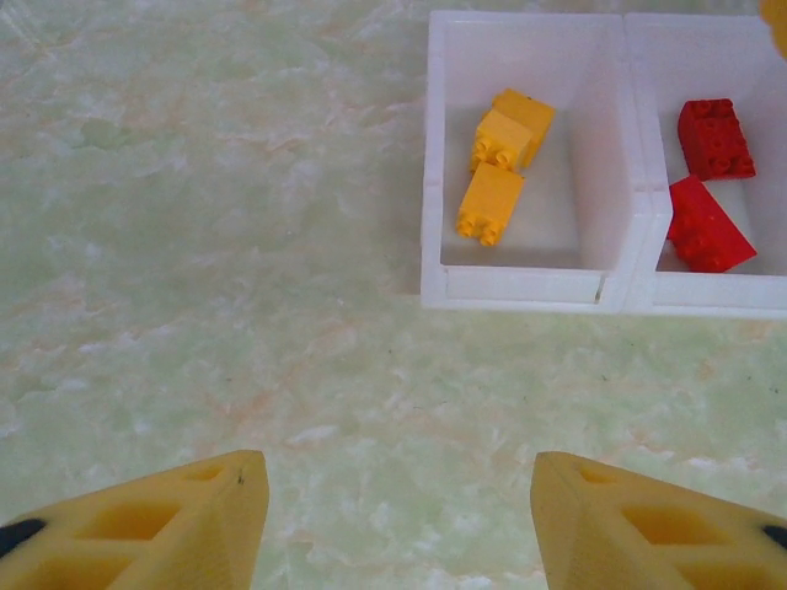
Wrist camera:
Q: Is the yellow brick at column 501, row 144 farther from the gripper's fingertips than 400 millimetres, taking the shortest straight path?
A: No.
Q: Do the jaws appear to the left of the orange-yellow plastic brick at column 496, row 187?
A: Yes.
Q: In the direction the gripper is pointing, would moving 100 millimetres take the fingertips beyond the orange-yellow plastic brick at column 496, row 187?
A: No.
